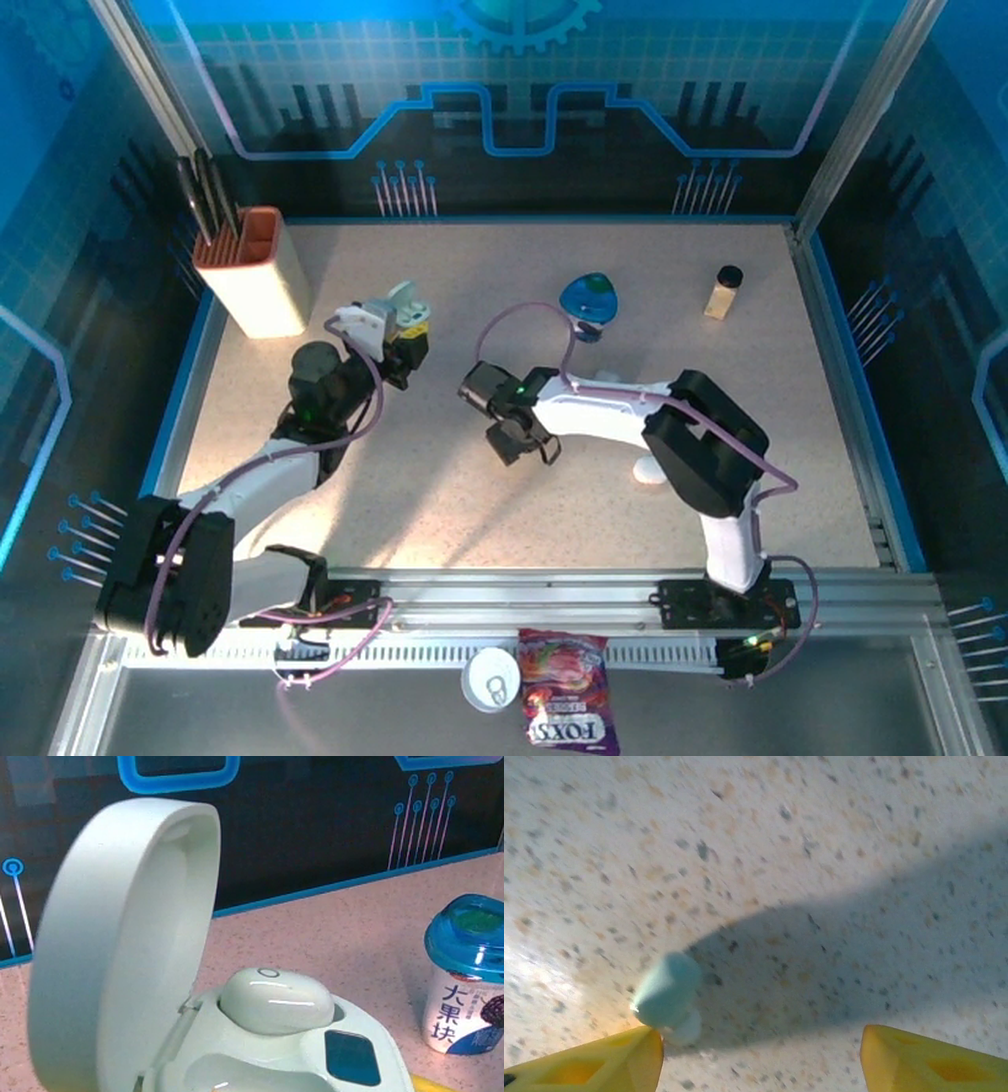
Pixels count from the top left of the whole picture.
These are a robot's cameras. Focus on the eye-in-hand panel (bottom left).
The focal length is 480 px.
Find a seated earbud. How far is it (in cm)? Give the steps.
Location: (276, 1000)
Opposite edges: (219, 1002), (333, 1002)
Span in the image = 333 - 219 = 114 px
Real span ~ 2.0 cm
Depth = focal length * real span / span in the image = 480 * 2.0 / 114 = 8.4 cm
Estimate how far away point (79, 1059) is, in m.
0.052
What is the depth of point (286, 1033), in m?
0.081
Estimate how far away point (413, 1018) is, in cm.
43.2
